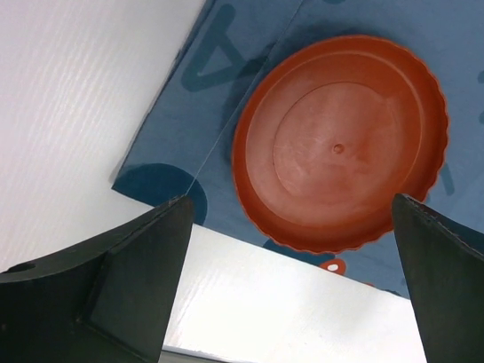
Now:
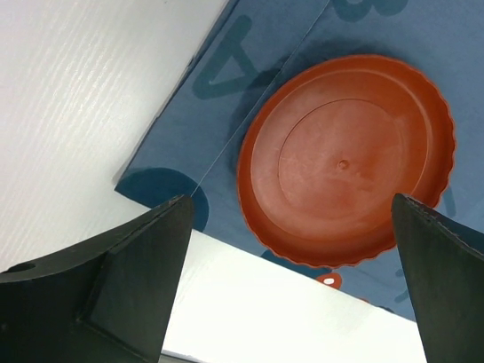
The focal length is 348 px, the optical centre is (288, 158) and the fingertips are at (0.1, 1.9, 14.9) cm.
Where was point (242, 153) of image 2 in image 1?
[236, 143]
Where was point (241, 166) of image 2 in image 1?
[235, 156]
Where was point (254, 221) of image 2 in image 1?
[253, 211]
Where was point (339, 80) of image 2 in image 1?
[327, 63]
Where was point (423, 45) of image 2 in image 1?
[408, 23]
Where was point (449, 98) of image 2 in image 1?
[439, 74]
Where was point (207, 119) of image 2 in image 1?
[198, 111]
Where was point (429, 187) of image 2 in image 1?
[425, 166]
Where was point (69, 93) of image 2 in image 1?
[59, 94]
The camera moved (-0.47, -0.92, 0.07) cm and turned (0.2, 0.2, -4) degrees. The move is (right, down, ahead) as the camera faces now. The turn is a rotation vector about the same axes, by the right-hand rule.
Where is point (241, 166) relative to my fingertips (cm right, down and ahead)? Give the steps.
In image 1: (235, 156)
Lens distortion: small
With the camera's turn undone = (235, 156) rotated by (-0.2, -0.2, 4) degrees = (234, 153)
Parallax in y = 153 - 166 = -13 px
Pixels from centre = 153 - 158 = -5 px
Depth = (focal length * move down - pixels from centre * move ahead) / parallax = (348 * (-0.92) - (-5) * 0.07) / (-13) = (-320.16 - (-0.35)) / (-13) = -319.81 / (-13) = 24.6 cm
Right of the camera = (x - centre x) * depth / focal length = (241 - 288) * 24.6 / 348 = -3.3 cm
Down from the camera = (y - centre y) * depth / focal length = (166 - 158) * 24.6 / 348 = 0.6 cm
Offset = (right, down, depth) - fingertips = (-3.3, 0.6, 24.6) - (0.1, 1.9, 14.9) = (-3.4, -1.3, 9.7) cm
Between the fingers? no
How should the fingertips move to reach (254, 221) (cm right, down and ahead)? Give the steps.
In image 1: (253, 211)
Lens distortion: small, but the parallax is too slight for a reliable depth
Estimated depth ~ 26.7 cm
Right of the camera = (x - centre x) * depth / focal length = (254 - 288) * 26.7 / 348 = -2.6 cm
Down from the camera = (y - centre y) * depth / focal length = (221 - 158) * 26.7 / 348 = 4.8 cm
Offset = (right, down, depth) - fingertips = (-2.6, 4.8, 26.7) - (0.1, 1.9, 14.9) = (-2.7, 2.9, 11.8) cm
Between the fingers? no
